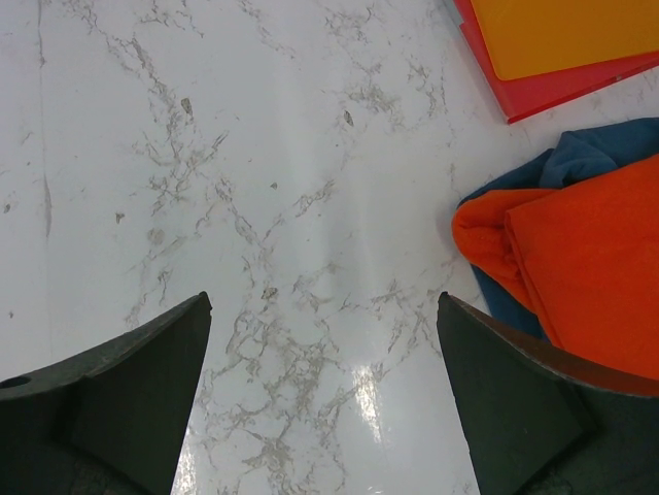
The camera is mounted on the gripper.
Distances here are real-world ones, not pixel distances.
What distance separates the spot at pixel column 276, row 232 from the spot at pixel column 175, row 68?

15.7 centimetres

Estimate the distance between the camera and the spot at pixel column 133, row 103.

31.5 centimetres

From this vantage point, how far off is the spot at pixel column 71, row 366?

8.4 centimetres

